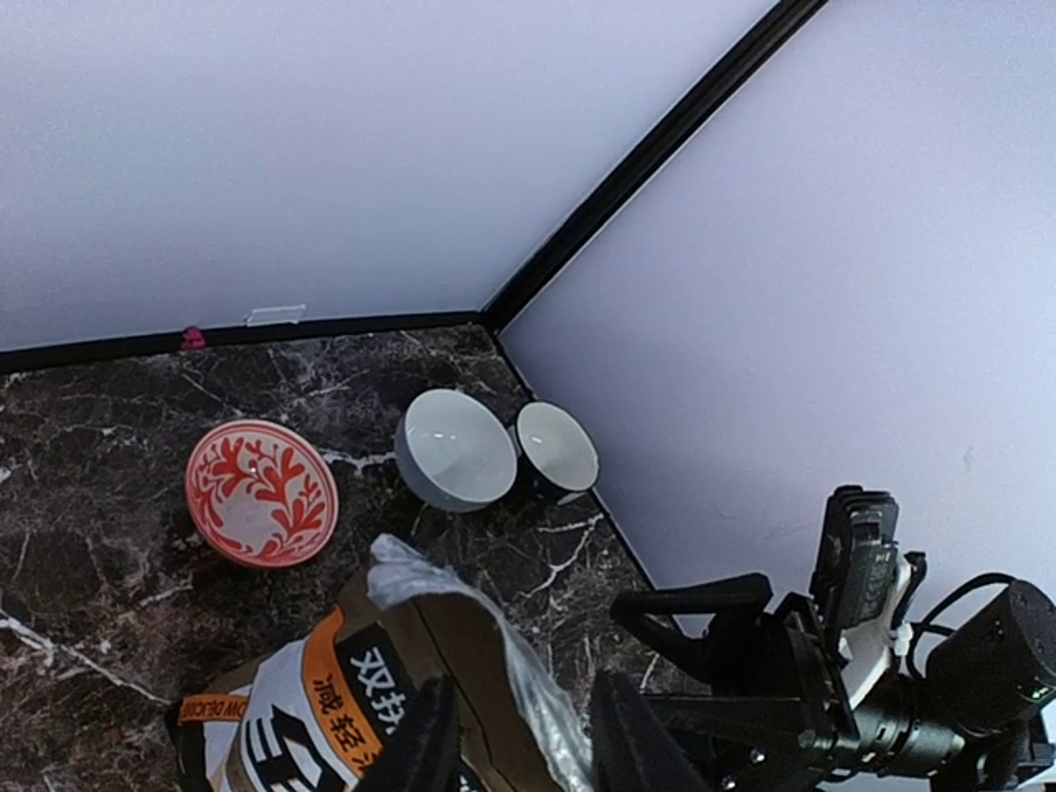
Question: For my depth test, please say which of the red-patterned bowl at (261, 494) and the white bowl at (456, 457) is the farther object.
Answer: white bowl

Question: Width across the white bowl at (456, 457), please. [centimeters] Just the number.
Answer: 11.3

